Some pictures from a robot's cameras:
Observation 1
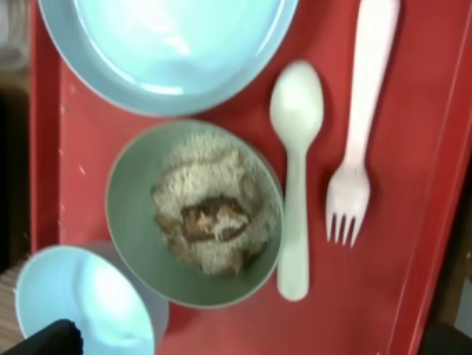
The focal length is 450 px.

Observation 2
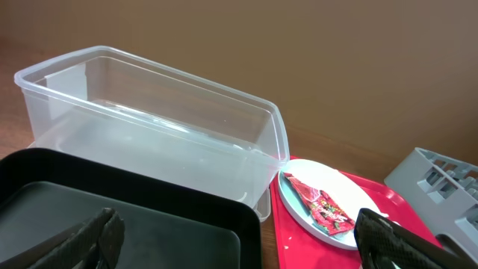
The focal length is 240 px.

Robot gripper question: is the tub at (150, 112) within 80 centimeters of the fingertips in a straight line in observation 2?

yep

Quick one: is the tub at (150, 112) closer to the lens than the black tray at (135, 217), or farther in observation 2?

farther

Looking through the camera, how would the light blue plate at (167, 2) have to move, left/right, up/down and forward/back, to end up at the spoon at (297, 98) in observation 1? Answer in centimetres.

right: 8.4 centimeters, then down: 6.7 centimeters, then back: 1.8 centimeters

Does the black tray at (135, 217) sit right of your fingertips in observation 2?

nope

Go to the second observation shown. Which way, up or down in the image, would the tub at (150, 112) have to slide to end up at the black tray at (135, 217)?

down

